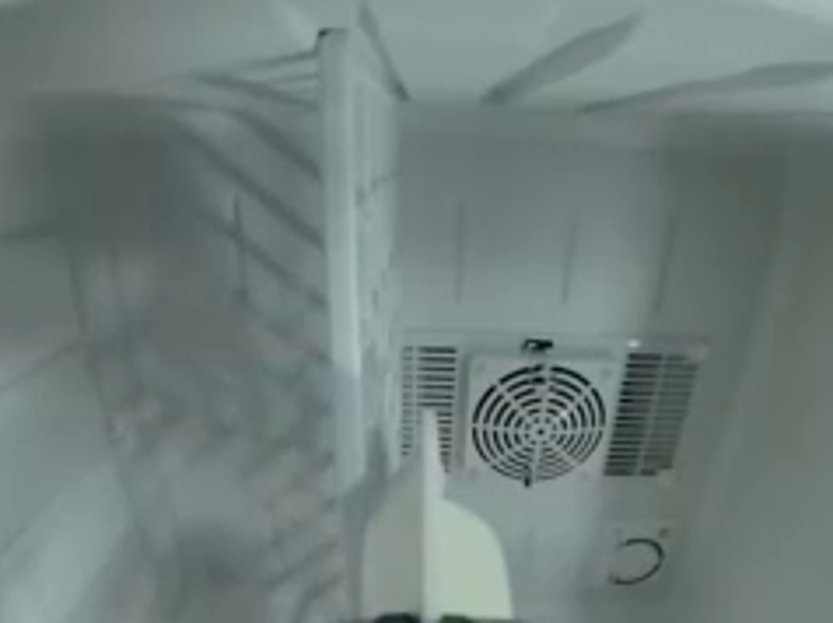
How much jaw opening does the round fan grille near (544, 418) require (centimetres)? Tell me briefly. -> The width of the round fan grille near (544, 418) is 7.7 cm.
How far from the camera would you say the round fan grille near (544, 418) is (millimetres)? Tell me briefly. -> The distance from the camera to the round fan grille near (544, 418) is 302 mm.
